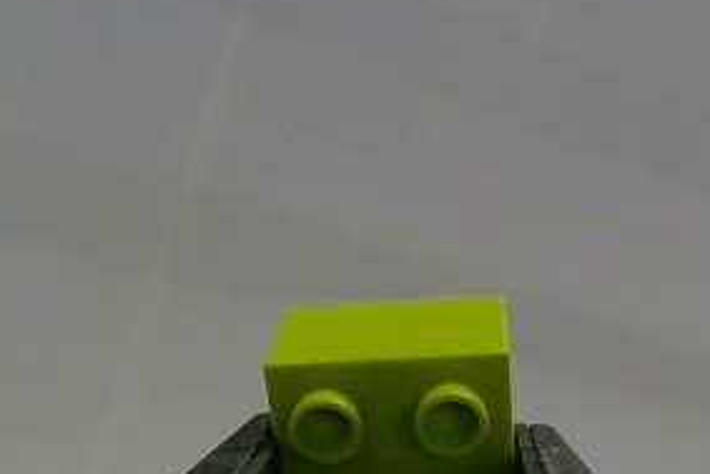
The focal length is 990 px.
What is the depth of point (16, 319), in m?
0.70
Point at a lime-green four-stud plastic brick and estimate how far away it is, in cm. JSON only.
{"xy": [390, 392], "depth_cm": 12.5}
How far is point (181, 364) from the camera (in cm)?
75.1
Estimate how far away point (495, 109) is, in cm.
75.3
